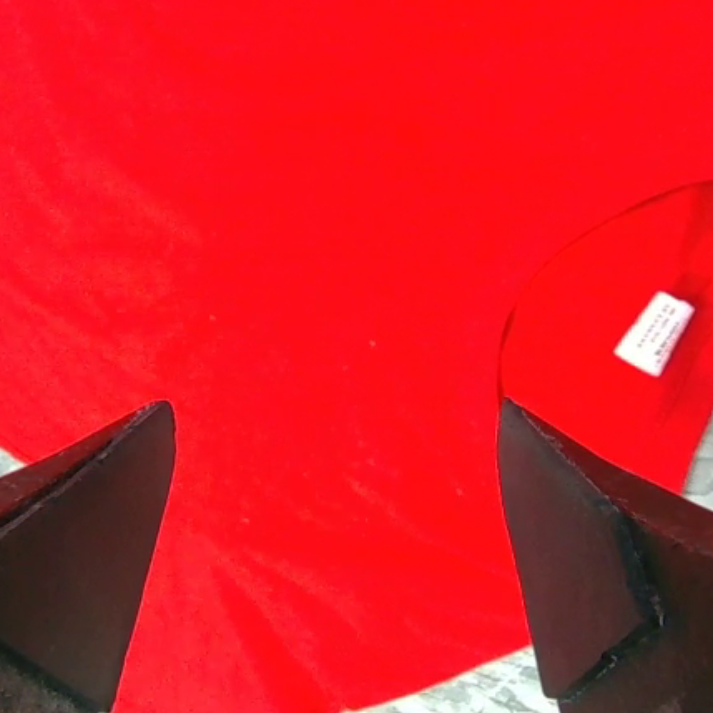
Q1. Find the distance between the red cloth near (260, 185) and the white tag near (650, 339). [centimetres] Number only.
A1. 17.6

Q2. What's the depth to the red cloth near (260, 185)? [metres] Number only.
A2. 0.295

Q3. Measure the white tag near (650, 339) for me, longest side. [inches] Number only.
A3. 1.0

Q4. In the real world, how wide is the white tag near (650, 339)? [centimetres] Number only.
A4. 1.4

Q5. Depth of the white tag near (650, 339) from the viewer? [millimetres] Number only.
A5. 215

